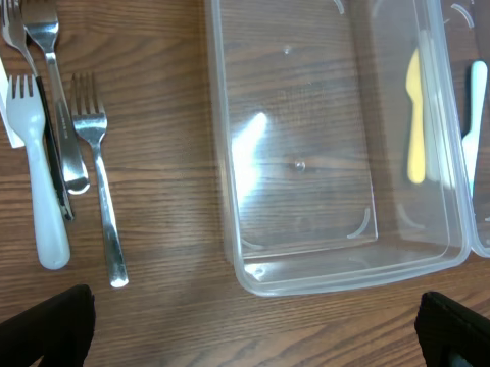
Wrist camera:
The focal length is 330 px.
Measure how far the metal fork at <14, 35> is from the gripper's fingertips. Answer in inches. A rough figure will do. About 12 inches.
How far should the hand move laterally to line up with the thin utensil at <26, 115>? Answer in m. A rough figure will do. That's 0.18 meters to the left.
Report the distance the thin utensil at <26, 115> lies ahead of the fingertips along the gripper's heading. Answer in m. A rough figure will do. That'd be 0.18 meters.
